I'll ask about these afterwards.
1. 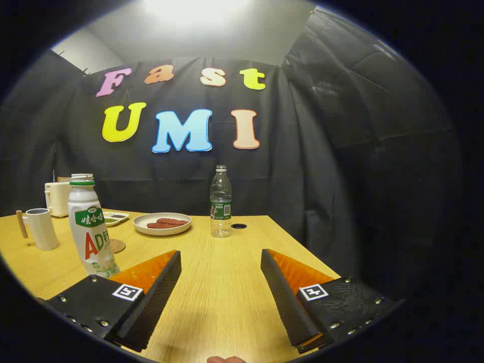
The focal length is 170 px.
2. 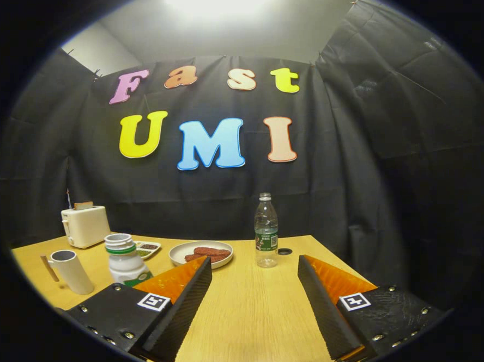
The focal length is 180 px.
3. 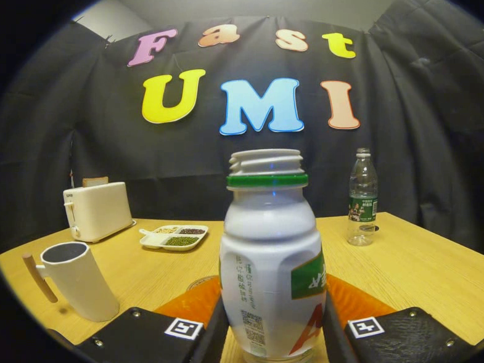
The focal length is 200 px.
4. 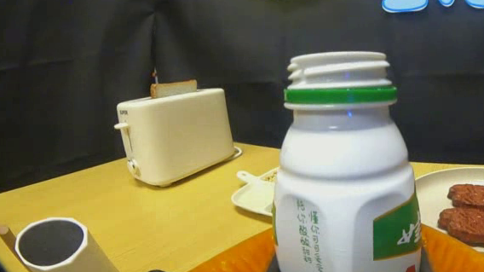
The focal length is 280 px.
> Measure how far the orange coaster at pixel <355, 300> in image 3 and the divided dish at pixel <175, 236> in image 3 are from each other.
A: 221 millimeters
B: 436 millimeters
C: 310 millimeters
B
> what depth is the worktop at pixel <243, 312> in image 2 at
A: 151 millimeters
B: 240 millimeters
B
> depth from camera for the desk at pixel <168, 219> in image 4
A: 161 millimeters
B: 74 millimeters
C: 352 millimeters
C
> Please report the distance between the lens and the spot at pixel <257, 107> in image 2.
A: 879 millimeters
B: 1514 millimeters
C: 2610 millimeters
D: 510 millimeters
A
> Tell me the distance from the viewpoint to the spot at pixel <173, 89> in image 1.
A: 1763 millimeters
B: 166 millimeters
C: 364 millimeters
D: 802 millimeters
D
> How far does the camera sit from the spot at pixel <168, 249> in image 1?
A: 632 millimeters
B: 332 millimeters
B
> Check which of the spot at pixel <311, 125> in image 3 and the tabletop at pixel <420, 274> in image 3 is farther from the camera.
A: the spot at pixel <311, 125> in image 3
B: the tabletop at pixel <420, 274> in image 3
A
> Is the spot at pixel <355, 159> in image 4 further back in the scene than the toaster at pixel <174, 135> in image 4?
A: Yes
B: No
B
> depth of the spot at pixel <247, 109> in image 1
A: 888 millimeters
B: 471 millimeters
A
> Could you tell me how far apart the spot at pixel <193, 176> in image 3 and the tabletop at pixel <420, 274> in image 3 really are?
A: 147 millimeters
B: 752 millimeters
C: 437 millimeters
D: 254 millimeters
B
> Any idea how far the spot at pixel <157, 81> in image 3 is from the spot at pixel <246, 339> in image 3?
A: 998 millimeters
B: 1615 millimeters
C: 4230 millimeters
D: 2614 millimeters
A
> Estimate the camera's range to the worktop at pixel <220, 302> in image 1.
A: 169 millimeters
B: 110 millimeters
A
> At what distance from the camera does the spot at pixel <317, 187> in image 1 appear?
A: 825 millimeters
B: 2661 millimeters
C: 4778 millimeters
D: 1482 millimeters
A
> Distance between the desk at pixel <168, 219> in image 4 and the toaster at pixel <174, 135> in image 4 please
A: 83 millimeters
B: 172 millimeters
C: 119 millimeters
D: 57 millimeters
B
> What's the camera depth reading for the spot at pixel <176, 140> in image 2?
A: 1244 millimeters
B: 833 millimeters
B
